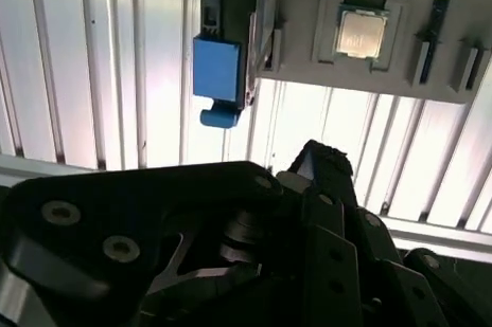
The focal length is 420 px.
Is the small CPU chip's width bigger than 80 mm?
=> no
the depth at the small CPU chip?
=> around 310 mm
